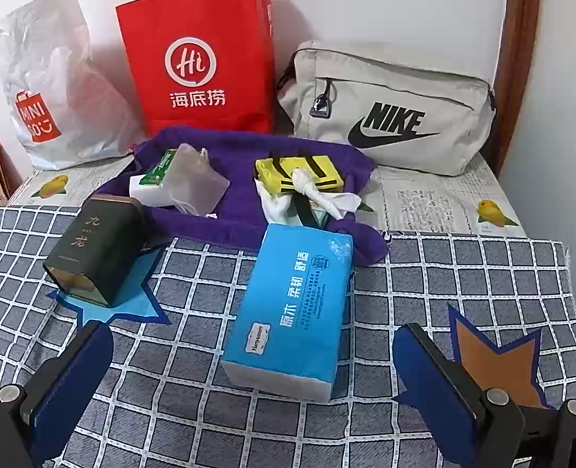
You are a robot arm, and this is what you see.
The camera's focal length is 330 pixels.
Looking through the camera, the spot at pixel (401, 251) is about 37.6 cm away.
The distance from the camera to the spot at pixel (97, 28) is 48.7 cm.
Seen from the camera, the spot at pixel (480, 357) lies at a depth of 28.3 cm.
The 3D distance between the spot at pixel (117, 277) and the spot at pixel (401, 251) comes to 33.0 cm.
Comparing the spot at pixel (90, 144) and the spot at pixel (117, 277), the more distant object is the spot at pixel (90, 144).
